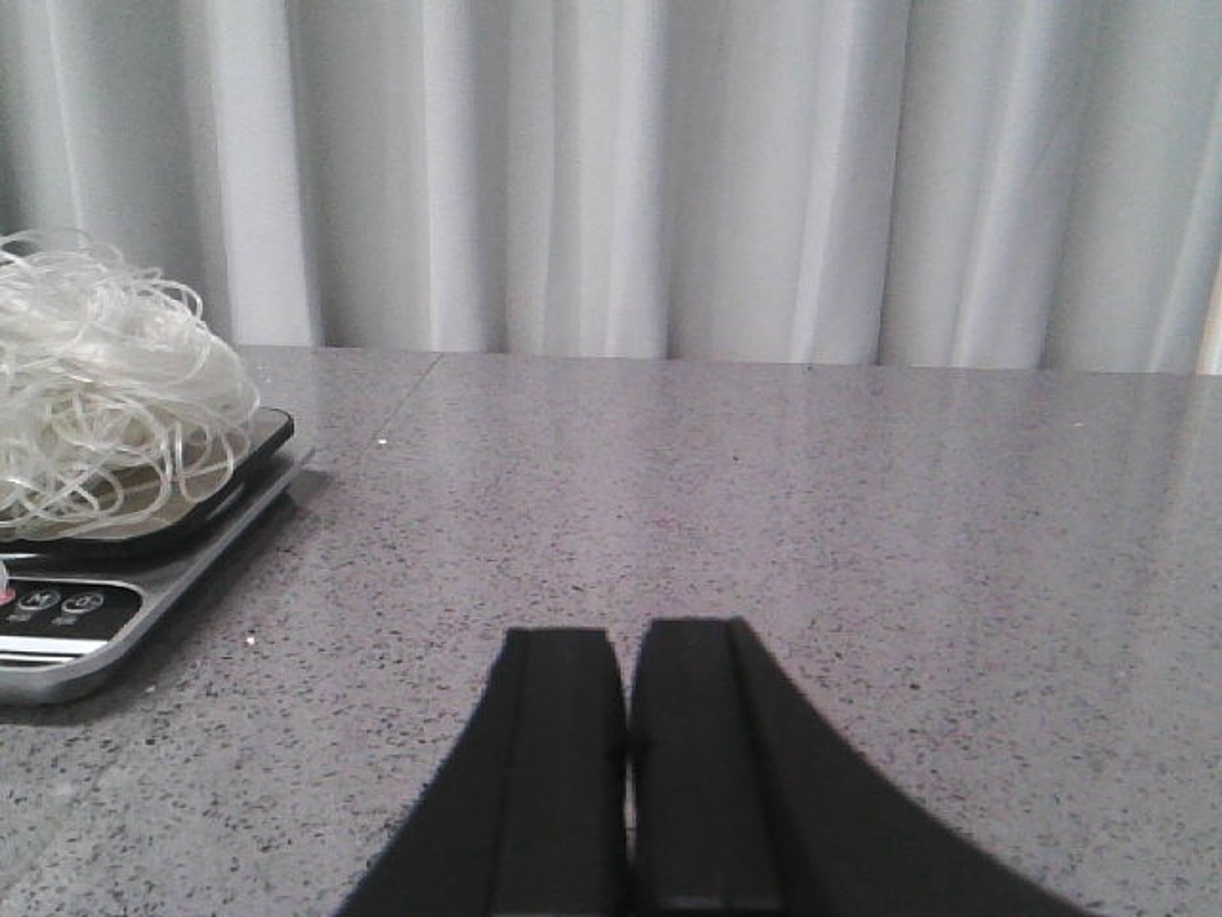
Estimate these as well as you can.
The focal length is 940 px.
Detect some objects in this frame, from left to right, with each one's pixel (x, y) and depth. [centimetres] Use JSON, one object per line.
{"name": "gray kitchen scale", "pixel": [73, 610], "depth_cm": 30.7}
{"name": "white noodle pile", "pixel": [121, 409], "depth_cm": 34.7}
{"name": "black tray", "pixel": [272, 428], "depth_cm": 43.2}
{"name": "white curtain", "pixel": [932, 182], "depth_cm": 68.9}

